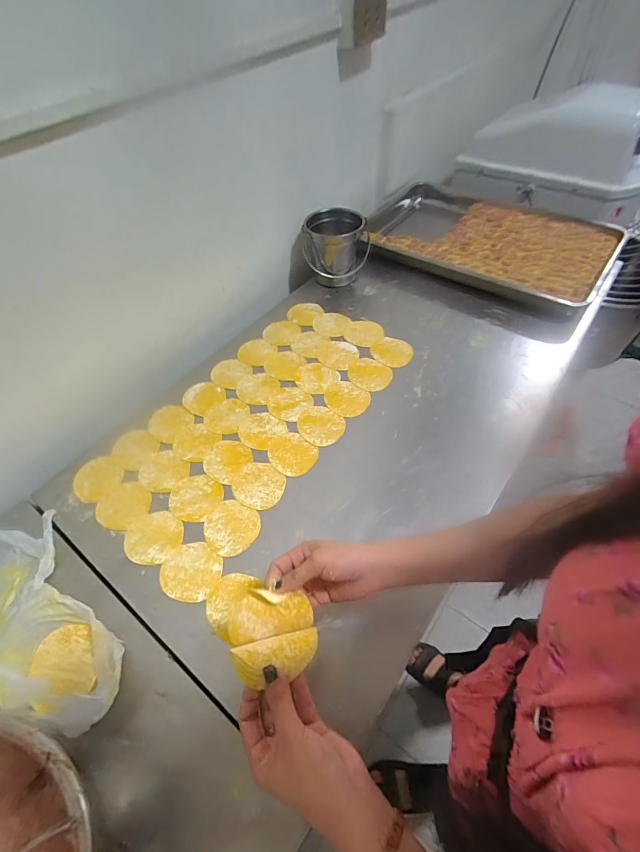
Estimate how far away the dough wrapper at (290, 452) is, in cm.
64.9
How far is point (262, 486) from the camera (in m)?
0.614
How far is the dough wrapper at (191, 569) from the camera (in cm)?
53.7
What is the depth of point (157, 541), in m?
0.569
